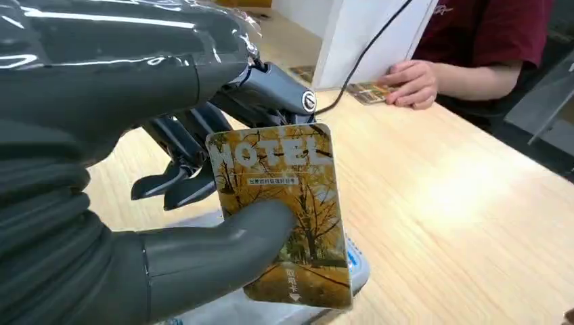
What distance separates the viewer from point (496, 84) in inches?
21.95

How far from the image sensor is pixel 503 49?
547 mm

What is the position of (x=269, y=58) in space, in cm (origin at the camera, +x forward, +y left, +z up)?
(48.0, 3.7, 17.5)

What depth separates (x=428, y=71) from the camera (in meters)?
0.46

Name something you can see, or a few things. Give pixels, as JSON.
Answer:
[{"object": "hotel card", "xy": [314, 215]}]

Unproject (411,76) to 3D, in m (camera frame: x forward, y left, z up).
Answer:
(0.452, -0.187, 0.138)

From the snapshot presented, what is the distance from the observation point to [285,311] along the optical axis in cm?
15.2

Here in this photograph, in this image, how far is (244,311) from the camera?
0.15 meters

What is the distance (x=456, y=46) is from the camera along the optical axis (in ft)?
2.08

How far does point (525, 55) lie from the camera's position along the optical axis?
0.53m

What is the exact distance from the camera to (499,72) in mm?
558
